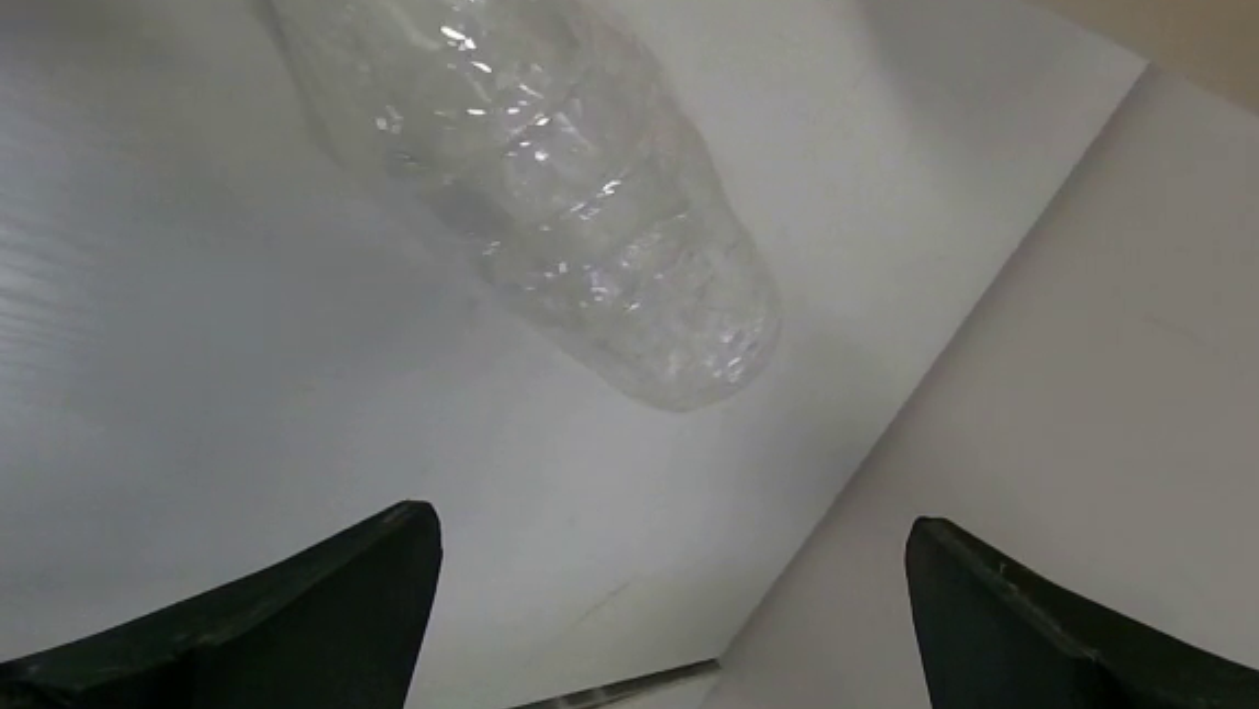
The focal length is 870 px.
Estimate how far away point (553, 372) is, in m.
0.303
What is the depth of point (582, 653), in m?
0.462
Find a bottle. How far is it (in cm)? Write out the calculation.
Location: (455, 77)
Opposite edges: (414, 196), (584, 7)
Apparent size = sqrt((584 - 414)^2 + (196 - 7)^2) = 254 px
Real size ≈ 6.6 cm
Distance = focal length * real size / apparent size = 870 * 6.6 / 254 = 22.6 cm
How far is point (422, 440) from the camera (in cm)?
27.4
